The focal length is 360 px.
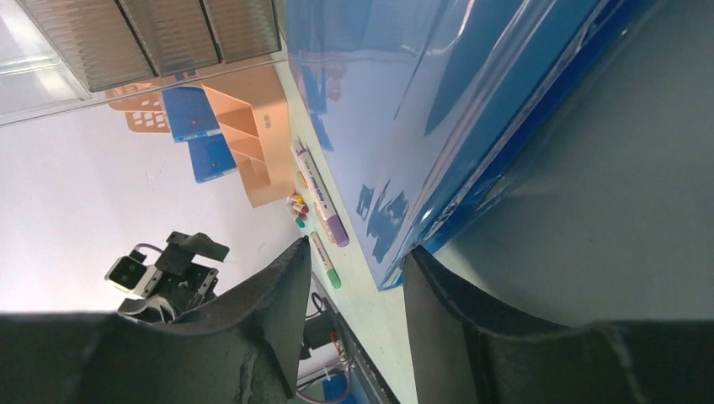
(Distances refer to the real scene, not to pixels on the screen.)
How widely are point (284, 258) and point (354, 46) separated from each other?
8.8cm

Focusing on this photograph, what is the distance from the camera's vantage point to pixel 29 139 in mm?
881

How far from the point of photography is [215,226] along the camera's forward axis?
100.5 cm

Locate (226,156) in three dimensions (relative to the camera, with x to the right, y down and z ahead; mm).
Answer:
(-250, -84, 677)

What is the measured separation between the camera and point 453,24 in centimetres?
8.8

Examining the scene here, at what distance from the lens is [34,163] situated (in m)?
0.887

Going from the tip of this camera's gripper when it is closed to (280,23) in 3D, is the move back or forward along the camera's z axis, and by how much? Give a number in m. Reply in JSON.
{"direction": "forward", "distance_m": 0.141}

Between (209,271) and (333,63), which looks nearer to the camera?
(333,63)

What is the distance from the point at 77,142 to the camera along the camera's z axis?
908 mm

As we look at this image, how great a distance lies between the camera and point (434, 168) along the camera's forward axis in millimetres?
115

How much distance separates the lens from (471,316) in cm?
7.2

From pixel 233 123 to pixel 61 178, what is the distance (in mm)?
702

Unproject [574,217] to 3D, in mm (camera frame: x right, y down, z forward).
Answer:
(48, 3, 80)

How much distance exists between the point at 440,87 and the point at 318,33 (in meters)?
0.102

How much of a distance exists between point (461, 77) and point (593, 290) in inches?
2.33

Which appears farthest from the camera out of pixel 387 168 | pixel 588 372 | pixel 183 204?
pixel 183 204

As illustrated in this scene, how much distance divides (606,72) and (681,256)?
34 mm

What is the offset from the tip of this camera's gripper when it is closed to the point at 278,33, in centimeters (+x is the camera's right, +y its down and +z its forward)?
(-6.6, -15.6, 14.8)

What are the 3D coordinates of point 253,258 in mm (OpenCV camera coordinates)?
(-306, 162, 1036)

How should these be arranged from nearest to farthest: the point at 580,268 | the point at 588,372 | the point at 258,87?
the point at 588,372
the point at 580,268
the point at 258,87

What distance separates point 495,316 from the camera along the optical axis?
7.1 cm

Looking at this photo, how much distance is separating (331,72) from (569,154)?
0.129 meters

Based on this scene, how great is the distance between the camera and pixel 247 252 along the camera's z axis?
1.031 m

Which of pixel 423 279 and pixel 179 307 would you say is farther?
pixel 179 307

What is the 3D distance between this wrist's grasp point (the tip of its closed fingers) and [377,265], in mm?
37

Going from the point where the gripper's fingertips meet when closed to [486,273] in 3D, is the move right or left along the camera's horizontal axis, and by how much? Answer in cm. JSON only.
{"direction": "right", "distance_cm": 4.5}

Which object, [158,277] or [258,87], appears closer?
[258,87]
